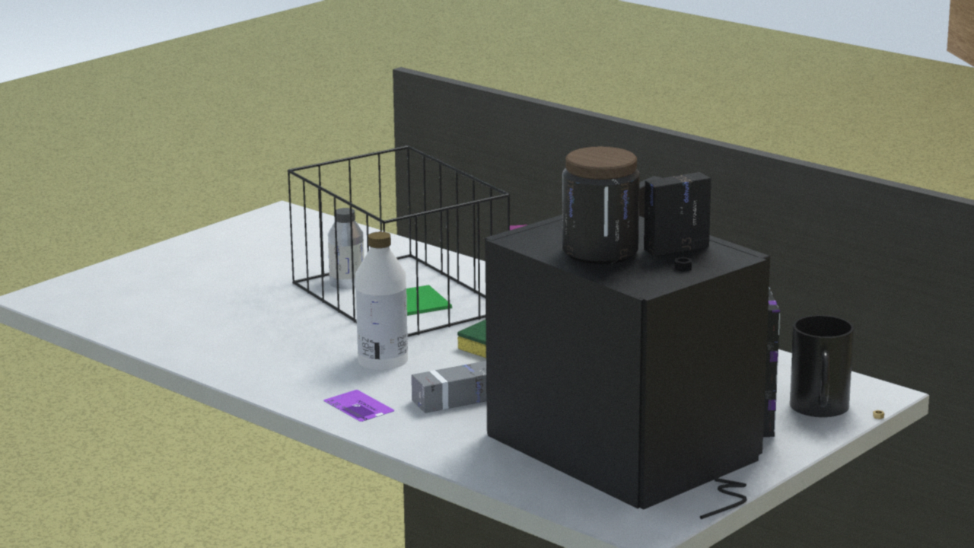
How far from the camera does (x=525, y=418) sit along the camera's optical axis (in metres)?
2.603

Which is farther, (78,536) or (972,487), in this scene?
(78,536)

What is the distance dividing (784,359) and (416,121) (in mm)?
1011

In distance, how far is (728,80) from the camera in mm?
7358

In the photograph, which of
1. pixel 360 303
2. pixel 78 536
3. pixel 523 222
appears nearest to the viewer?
pixel 360 303

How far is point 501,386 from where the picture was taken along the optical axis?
2.625 metres

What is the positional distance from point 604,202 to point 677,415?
0.850 feet

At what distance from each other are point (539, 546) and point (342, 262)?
0.848 m

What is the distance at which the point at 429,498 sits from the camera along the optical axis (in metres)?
3.915

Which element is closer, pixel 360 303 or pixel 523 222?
pixel 360 303

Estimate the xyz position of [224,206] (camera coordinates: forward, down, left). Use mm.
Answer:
(6160, -193, 753)

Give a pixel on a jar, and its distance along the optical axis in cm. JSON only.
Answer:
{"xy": [600, 205], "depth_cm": 246.6}

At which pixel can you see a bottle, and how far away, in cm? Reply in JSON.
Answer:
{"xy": [381, 307], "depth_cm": 283.6}

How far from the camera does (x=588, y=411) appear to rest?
2.507 metres

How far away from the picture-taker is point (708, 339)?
2475 mm

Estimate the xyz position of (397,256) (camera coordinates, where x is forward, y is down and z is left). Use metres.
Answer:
(3.259, -0.026, 0.135)

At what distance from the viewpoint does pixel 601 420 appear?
2493mm

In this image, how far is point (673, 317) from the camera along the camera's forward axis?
242.4 cm

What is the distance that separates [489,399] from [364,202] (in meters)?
3.573
